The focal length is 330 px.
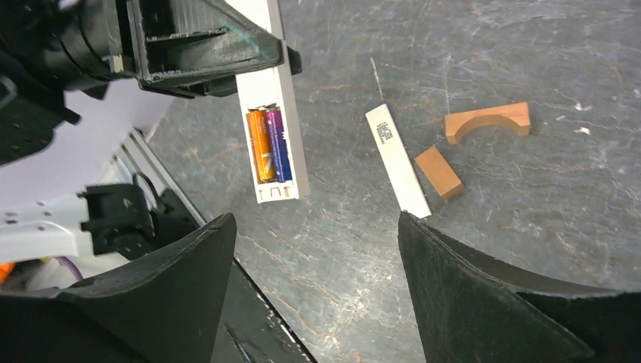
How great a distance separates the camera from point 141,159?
2.092 feet

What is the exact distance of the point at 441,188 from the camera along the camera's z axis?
1.071 feet

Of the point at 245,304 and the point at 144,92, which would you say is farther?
the point at 144,92

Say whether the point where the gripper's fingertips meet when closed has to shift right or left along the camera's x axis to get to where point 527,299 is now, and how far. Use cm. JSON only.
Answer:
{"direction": "right", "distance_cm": 3.8}

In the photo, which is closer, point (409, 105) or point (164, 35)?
point (164, 35)

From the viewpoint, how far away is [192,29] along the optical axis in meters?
0.20

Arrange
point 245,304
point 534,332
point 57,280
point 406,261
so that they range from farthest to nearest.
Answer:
point 57,280, point 245,304, point 406,261, point 534,332

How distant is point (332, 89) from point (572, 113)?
27.8 cm

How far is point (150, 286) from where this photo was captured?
0.07 m

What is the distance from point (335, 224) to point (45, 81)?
0.30 m

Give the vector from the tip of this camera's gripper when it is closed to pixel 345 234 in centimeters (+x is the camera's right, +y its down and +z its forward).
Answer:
(3.2, 4.5, 23.9)

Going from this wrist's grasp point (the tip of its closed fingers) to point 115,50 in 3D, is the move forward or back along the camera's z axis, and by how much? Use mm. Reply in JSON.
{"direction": "forward", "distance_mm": 45}

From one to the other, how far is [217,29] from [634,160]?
35.1cm

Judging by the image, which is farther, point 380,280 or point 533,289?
point 380,280

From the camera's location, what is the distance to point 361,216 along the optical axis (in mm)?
385

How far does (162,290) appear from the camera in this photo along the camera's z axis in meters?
0.08

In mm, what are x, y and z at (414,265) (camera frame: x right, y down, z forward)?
(36, 31, 123)

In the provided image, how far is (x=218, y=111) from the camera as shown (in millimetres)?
566

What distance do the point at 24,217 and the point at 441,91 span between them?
48.7 cm

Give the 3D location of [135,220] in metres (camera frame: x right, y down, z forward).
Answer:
(-0.226, 0.047, 0.401)

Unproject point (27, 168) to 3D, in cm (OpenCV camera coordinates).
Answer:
(-53.8, -2.5, 59.8)

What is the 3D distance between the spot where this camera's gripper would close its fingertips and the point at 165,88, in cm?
13.8

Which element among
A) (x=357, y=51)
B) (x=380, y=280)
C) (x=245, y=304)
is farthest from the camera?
(x=357, y=51)

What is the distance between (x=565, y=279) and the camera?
279mm

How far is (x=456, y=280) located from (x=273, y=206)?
379 mm

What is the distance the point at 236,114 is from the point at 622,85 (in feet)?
1.59

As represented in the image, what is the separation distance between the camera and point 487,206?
32.4cm
